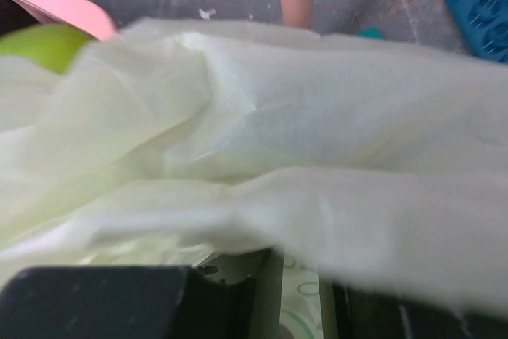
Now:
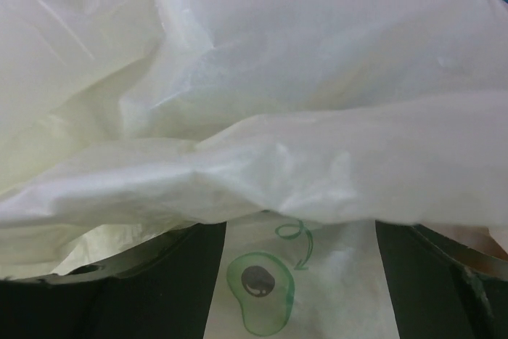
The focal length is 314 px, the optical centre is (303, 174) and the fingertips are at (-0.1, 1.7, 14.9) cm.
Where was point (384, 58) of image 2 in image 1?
[415, 126]
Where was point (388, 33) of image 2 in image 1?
[418, 102]
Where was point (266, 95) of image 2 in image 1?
[302, 153]
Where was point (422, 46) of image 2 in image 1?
[453, 114]
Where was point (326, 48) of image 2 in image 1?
[361, 115]
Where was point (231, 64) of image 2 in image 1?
[270, 125]
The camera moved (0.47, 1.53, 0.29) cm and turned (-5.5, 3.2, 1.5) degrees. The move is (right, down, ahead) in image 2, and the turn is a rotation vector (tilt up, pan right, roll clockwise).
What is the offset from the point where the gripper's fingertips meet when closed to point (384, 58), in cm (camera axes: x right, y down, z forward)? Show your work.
Same point in image 1: (415, 126)
Lens distortion: small
Without the rotation = (415, 126) rotated by (5.5, -3.2, -1.5) degrees = (396, 93)
Parallax in y = 93 - 58 = 35 px
Pixels from centre = 93 - 174 = -81 px
Depth = (focal length · move down - pixels from centre · move ahead) / parallax = (314 · 1.53 - (-81) · 0.29) / 35 = (480.42 - (-23.49)) / 35 = 503.91 / 35 = 14.4 cm
Right of the camera = (x - centre x) · depth / focal length = (384 - 303) · 14.4 / 314 = 3.7 cm
Down from the camera = (y - centre y) · depth / focal length = (58 - 174) · 14.4 / 314 = -5.3 cm
Offset = (right, down, depth) - fingertips = (3.7, -5.3, 14.4) - (-0.1, 1.7, 14.9) = (3.8, -7.0, -0.5) cm
Between the fingers? no
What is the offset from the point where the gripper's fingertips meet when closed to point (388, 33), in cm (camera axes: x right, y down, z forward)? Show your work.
Same point in image 1: (418, 102)
Lens distortion: small
Without the rotation = (418, 102) rotated by (5.5, -3.2, -1.5) degrees = (399, 68)
Parallax in y = 68 - 33 = 35 px
Pixels from centre = 68 - 174 = -106 px
Depth = (focal length · move down - pixels from centre · move ahead) / parallax = (314 · 1.53 - (-106) · 0.29) / 35 = (480.42 - (-30.74)) / 35 = 511.16 / 35 = 14.6 cm
Right of the camera = (x - centre x) · depth / focal length = (388 - 303) · 14.6 / 314 = 4.0 cm
Down from the camera = (y - centre y) · depth / focal length = (33 - 174) · 14.6 / 314 = -6.6 cm
Offset = (right, down, depth) - fingertips = (4.0, -6.6, 14.6) - (-0.1, 1.7, 14.9) = (4.1, -8.3, -0.3) cm
Between the fingers? no
